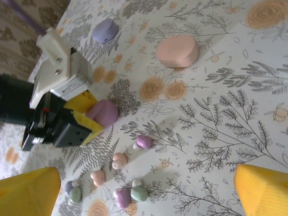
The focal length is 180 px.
Is 10 centimetres more than the distance from the fingertips to the mauve case at pixel [106, 113]?
=> no
